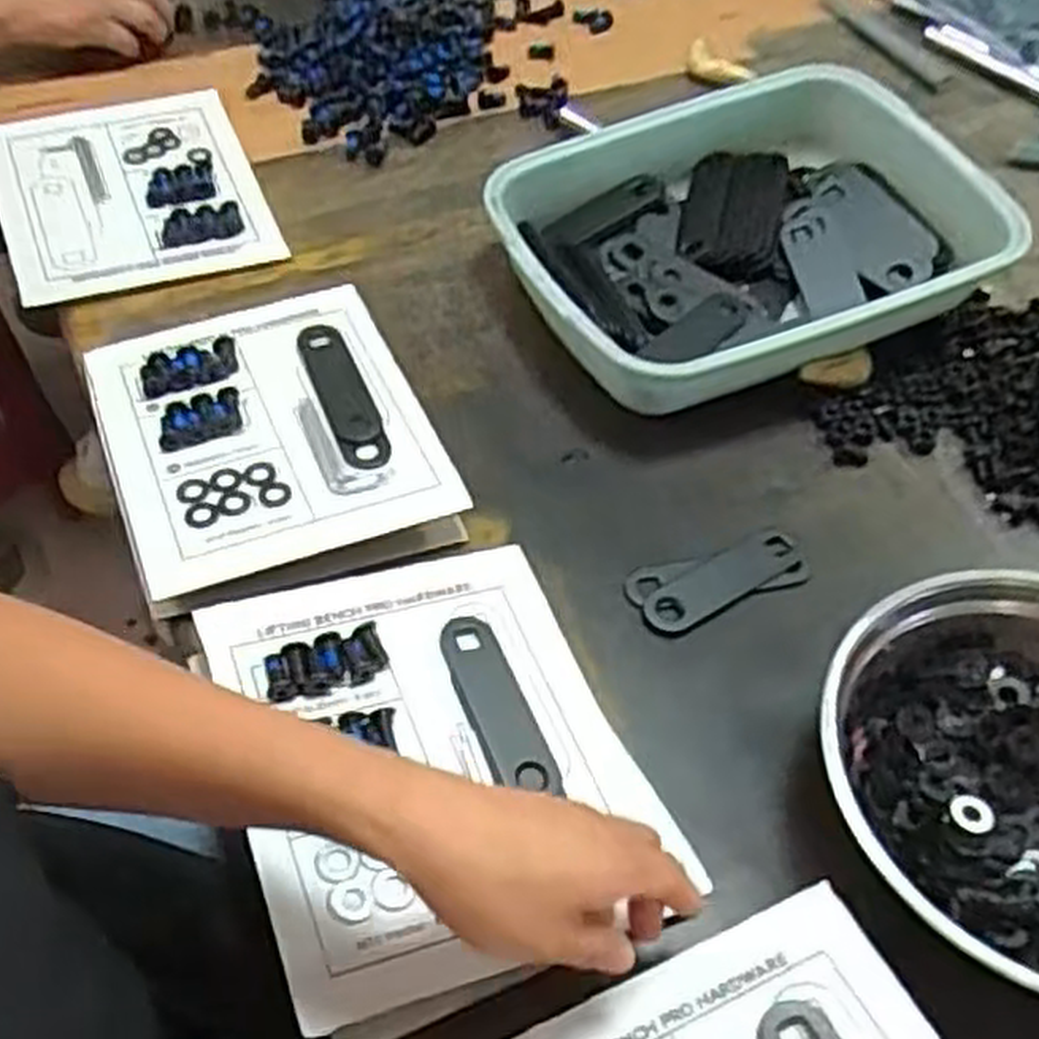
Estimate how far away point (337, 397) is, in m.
0.651
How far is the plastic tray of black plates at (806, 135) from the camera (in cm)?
72.8
